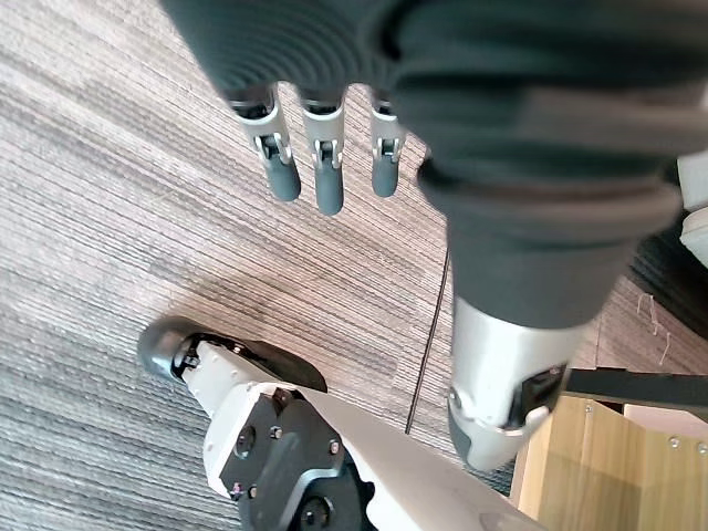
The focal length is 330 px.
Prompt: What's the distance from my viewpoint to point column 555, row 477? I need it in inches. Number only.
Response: 12.6

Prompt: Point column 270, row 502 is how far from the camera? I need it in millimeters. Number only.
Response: 112

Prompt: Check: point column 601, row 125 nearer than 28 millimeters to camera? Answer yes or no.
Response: No.

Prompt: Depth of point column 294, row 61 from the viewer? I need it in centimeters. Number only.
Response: 6.5

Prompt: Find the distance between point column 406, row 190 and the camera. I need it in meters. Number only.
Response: 0.491

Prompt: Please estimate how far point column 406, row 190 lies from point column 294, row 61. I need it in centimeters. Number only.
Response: 44.2

